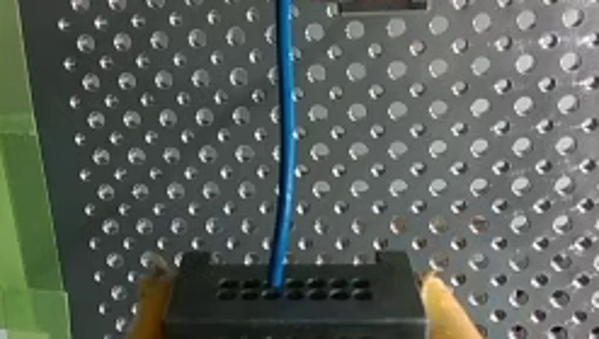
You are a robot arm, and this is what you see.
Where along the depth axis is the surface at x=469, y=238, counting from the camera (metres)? 0.378 metres.
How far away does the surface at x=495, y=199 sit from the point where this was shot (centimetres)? 37.1 centimetres.
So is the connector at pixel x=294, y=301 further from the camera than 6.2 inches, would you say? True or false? False.
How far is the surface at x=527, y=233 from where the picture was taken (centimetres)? 37.3 centimetres.
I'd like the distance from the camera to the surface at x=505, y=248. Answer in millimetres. 376 millimetres.
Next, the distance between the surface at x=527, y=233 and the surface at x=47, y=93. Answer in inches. 10.3 inches.
